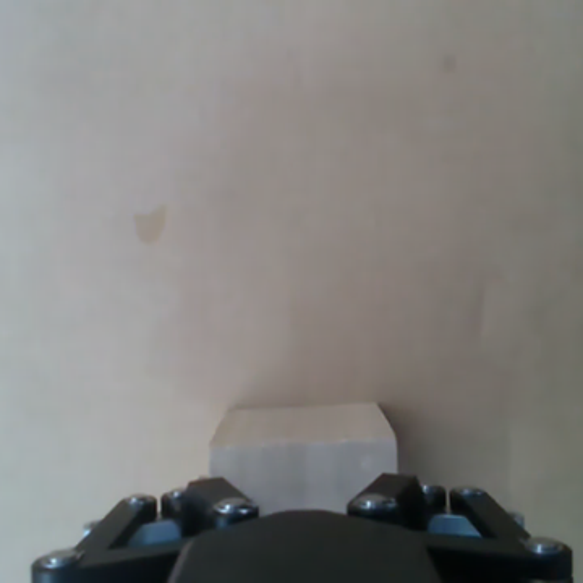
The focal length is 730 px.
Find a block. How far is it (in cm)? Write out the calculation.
Pixel: (298, 454)
Edges: (211, 464), (395, 455)
Span in the image = sqrt((395 - 211)^2 + (464 - 455)^2) = 184 px
Physical span: about 5.0 cm
Distance from the camera = focal length * physical span / span in the image = 730 * 5.0 / 184 = 19.8 cm
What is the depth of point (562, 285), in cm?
29.4
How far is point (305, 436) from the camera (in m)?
0.207
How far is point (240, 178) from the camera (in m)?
0.287
